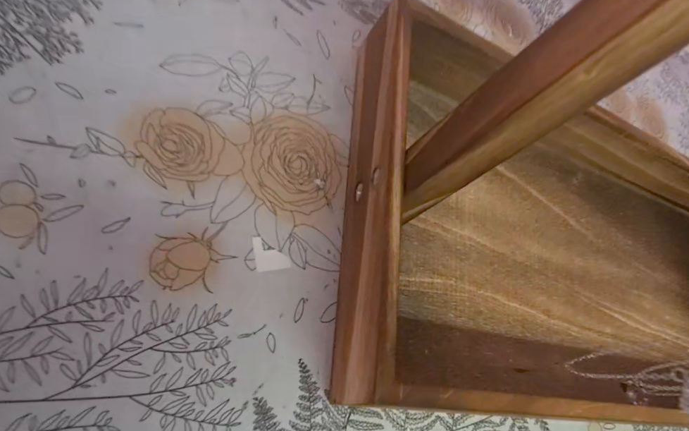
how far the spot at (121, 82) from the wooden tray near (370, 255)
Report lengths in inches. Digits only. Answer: 4.0
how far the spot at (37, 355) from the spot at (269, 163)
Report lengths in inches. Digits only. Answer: 3.6
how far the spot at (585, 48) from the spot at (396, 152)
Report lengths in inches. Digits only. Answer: 3.1
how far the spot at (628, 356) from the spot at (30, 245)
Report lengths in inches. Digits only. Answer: 10.8
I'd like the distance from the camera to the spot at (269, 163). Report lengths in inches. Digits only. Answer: 7.6
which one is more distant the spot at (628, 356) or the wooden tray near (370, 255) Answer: spot at (628, 356)
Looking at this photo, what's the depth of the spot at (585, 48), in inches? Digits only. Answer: 4.1
